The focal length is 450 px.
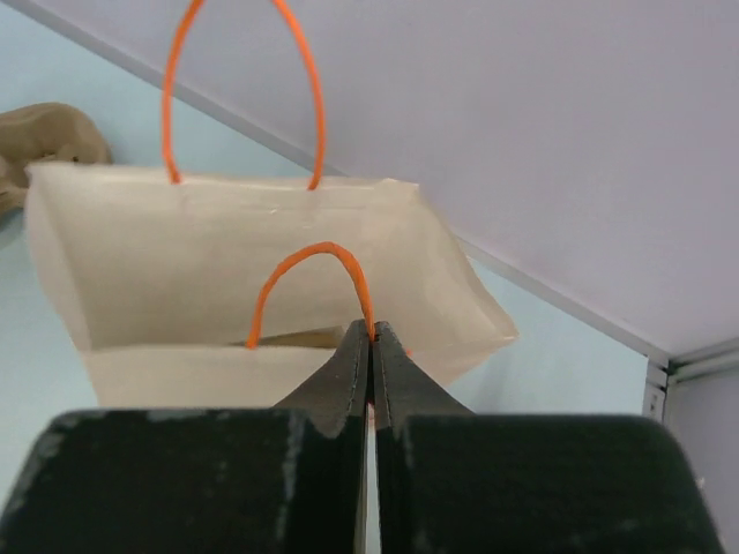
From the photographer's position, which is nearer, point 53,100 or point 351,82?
point 351,82

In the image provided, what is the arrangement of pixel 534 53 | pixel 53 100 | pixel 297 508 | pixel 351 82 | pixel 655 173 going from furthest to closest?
pixel 53 100 > pixel 351 82 > pixel 655 173 > pixel 534 53 > pixel 297 508

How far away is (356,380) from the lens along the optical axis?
0.095 m

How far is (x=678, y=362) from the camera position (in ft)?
2.092

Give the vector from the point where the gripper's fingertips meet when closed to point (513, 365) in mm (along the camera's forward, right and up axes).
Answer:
(402, 171, -87)

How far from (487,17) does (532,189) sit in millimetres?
193

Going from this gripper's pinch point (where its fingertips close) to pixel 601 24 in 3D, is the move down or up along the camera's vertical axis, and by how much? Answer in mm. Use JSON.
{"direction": "up", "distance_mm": 219}

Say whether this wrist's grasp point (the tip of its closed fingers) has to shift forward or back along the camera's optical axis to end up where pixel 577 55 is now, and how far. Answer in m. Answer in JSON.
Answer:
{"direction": "forward", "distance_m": 0.230}

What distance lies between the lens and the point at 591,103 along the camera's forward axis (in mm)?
405

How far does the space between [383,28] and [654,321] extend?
1.646 ft

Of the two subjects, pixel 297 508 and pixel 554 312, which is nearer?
pixel 297 508

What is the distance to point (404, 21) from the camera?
0.415 meters

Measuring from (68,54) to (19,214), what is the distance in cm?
24.2

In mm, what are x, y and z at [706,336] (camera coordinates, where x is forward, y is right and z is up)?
(586, 435, -74)

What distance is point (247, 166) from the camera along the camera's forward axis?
1.871 ft

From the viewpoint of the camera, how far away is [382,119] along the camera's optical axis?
20.26 inches

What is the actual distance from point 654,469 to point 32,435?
0.499 metres

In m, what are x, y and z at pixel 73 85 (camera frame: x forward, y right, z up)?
(0.552, -0.373, 0.240)

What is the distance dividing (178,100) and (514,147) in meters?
0.430

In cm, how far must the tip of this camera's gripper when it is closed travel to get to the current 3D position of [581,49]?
35.3

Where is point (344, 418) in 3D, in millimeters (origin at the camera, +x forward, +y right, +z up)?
(73, -5, -22)

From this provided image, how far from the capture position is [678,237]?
48.0cm

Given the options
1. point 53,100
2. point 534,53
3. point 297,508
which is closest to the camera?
point 297,508

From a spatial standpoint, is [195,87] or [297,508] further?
[195,87]

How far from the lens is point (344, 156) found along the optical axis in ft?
1.928

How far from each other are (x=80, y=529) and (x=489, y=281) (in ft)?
1.938

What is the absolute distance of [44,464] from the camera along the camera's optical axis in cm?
3.2
